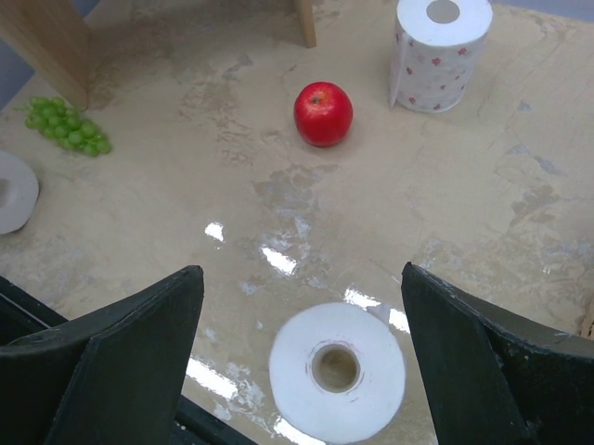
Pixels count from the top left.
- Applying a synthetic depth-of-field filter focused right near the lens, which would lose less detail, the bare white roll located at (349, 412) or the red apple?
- the bare white roll
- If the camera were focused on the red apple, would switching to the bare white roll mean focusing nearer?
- yes
